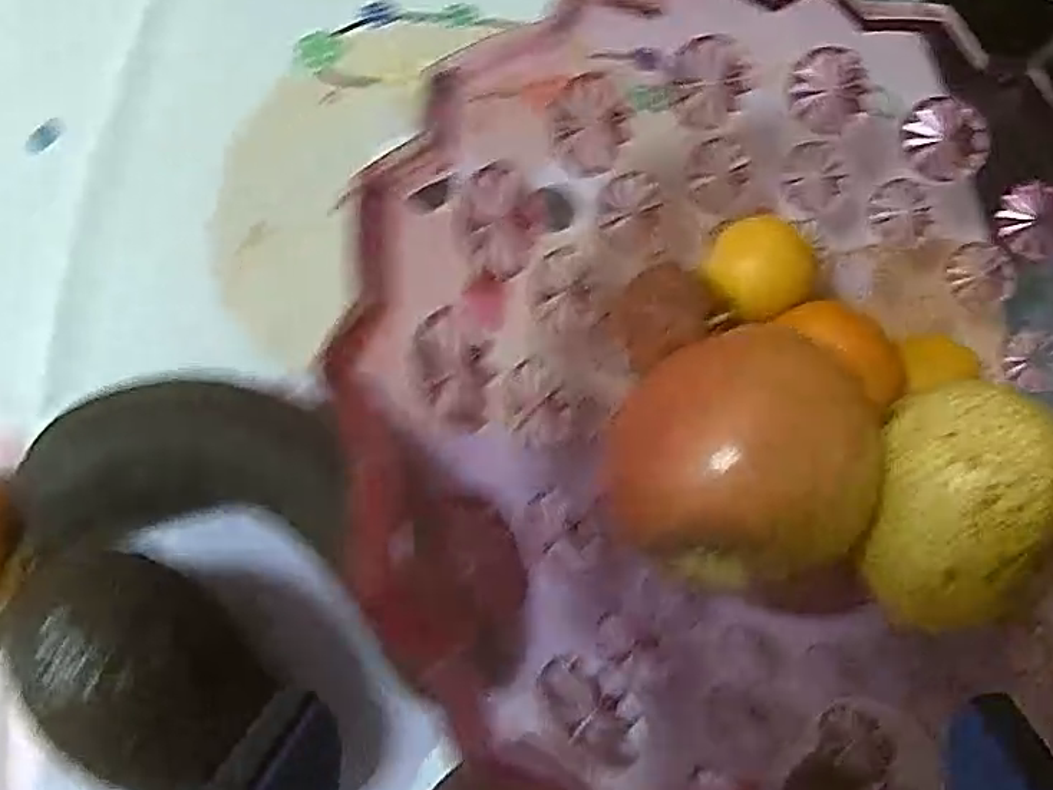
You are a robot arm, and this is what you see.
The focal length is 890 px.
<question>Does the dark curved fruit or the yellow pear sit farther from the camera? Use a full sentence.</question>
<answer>Given the dark curved fruit and the yellow pear, the farther one from the lens is the yellow pear.</answer>
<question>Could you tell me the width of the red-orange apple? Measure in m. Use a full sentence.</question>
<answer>To grasp the red-orange apple, the gripper must open about 0.067 m.</answer>
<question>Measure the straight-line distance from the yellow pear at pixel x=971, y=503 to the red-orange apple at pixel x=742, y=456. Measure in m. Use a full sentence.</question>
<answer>The distance from the yellow pear to the red-orange apple is 0.058 m.</answer>
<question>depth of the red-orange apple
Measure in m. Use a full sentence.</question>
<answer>Along the camera's viewing axis, the red-orange apple is 0.195 m out.</answer>
